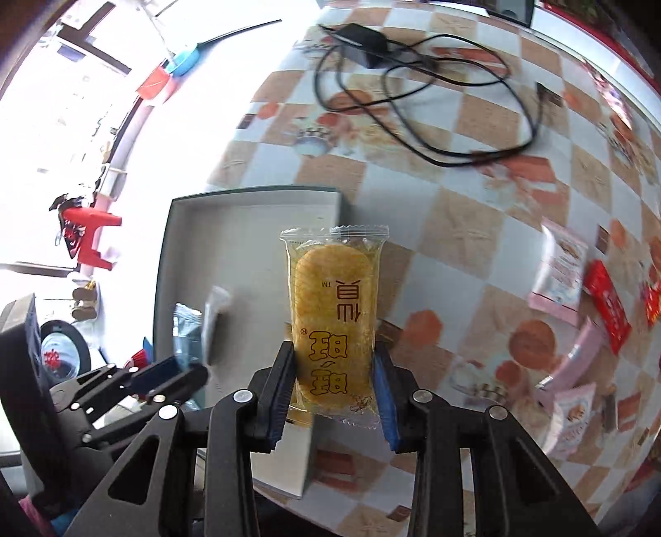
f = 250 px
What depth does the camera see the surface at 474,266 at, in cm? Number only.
18
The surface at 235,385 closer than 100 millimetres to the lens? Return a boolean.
False
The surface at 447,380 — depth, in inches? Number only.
7
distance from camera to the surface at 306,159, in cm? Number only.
23
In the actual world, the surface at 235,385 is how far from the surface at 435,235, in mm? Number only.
238
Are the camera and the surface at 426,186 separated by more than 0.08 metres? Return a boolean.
True
